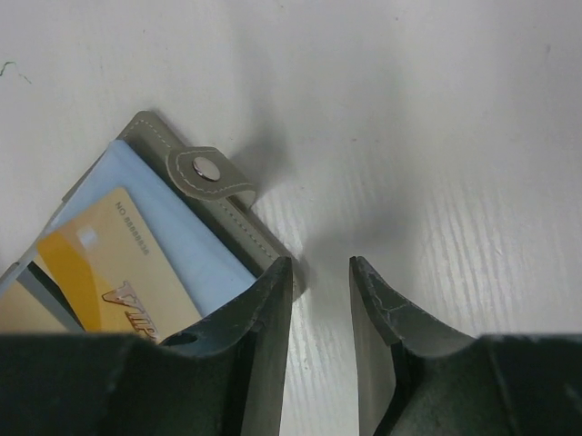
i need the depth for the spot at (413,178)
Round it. about 0.15 meters
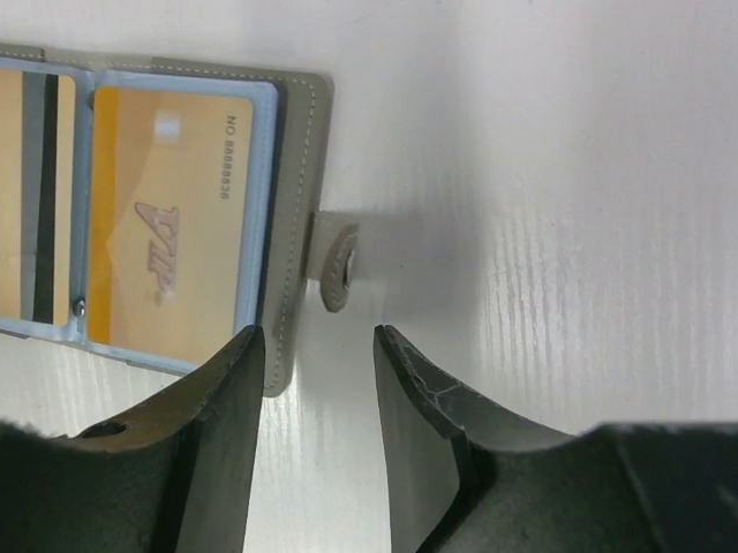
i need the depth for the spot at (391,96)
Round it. about 0.15 meters
